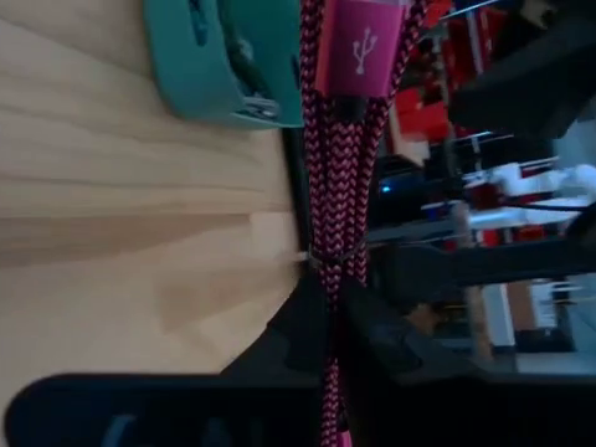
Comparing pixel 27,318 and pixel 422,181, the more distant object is pixel 422,181.
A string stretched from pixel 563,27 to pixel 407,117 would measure 77 inches.
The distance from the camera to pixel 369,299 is 3 inches.
